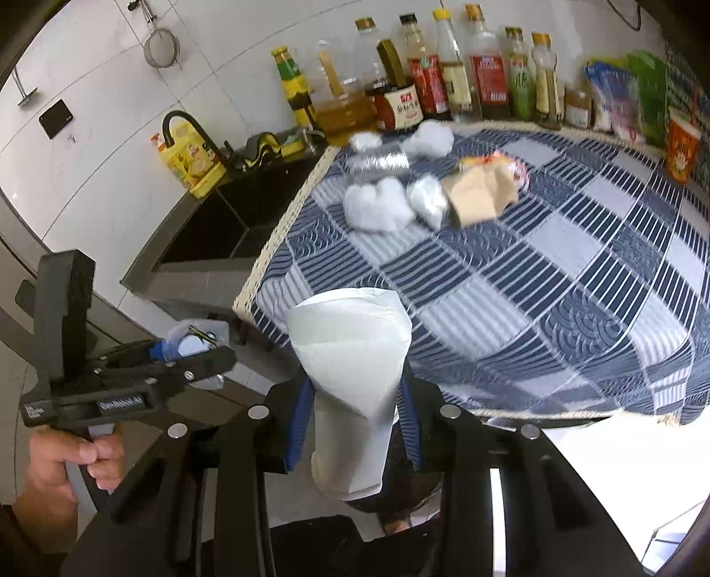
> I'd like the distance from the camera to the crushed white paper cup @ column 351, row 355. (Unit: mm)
103 millimeters
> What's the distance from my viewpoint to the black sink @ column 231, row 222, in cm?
77.5 centimeters
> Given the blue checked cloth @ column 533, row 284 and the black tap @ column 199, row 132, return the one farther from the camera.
The black tap
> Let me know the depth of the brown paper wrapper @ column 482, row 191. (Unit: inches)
10.0 inches
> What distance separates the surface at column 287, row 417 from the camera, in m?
0.077 meters
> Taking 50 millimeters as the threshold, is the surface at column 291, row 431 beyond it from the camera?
Yes
